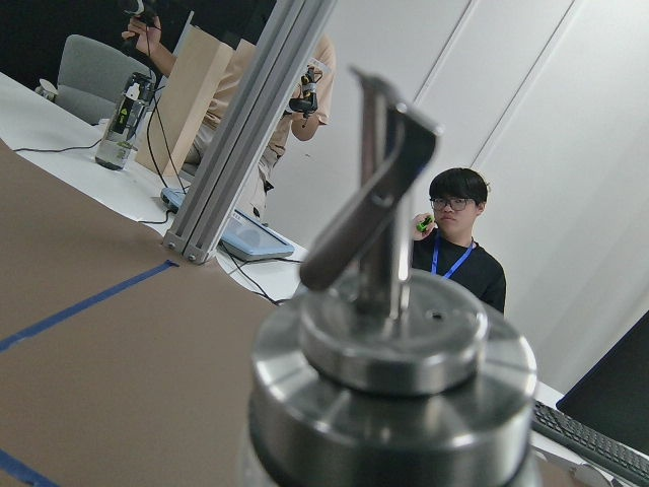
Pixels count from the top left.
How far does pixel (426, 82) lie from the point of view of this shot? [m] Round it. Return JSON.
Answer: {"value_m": 2.4}
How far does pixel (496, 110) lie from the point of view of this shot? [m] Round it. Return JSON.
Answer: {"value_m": 2.4}
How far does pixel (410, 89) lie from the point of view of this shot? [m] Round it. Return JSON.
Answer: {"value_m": 2.4}
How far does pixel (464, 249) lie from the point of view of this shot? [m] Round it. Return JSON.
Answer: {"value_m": 1.7}
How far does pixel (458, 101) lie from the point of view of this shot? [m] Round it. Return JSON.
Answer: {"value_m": 2.4}
